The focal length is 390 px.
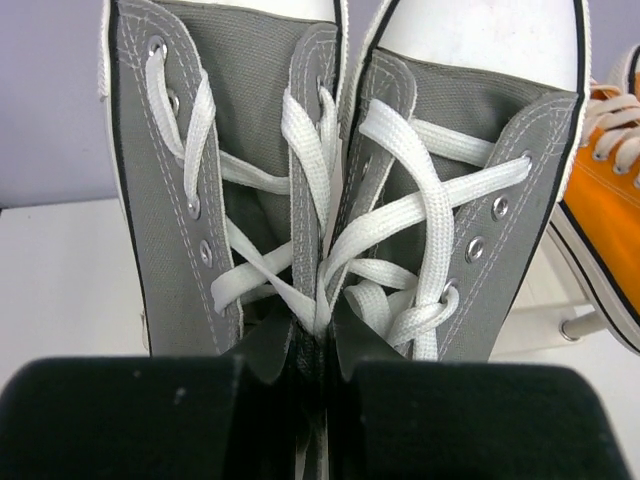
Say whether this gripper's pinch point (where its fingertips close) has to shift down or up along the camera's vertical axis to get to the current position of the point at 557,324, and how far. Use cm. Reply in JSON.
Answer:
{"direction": "down", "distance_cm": 9.9}

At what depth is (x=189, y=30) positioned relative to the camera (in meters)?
0.119

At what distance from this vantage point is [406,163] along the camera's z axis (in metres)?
0.105

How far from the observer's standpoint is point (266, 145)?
0.127 metres

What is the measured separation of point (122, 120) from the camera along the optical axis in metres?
0.129

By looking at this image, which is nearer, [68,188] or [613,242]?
[613,242]

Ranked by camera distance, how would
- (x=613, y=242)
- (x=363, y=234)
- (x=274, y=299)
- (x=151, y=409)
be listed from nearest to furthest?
(x=151, y=409) → (x=363, y=234) → (x=274, y=299) → (x=613, y=242)

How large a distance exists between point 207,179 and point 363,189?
4.6 cm

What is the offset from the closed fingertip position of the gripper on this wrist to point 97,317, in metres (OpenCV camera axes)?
(-0.343, 0.099, 0.454)

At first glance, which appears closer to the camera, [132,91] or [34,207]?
[132,91]

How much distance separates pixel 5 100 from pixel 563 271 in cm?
64.8

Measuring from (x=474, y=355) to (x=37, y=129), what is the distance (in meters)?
0.639

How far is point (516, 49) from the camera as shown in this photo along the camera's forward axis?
4.88 inches

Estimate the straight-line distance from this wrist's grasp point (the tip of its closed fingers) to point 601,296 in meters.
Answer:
0.216

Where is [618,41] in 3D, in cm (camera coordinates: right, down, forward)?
(42.6, -28.7, 55.6)

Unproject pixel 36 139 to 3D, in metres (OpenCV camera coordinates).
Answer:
(-0.413, -0.149, 0.563)

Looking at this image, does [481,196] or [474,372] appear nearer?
[474,372]

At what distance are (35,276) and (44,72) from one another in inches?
13.11

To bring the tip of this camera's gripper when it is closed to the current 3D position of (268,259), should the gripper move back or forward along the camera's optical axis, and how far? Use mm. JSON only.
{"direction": "back", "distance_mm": 28}

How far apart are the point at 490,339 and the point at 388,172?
0.086 m

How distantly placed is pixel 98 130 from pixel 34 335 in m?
0.324

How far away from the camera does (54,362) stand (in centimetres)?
3.5

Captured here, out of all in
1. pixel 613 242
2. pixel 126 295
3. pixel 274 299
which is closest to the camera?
pixel 274 299

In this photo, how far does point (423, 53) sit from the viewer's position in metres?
0.119

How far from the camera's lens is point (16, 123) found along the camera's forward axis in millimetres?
531

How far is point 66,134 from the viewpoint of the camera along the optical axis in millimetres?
562

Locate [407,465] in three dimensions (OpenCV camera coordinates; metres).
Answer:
(0.007, 0.017, 0.030)
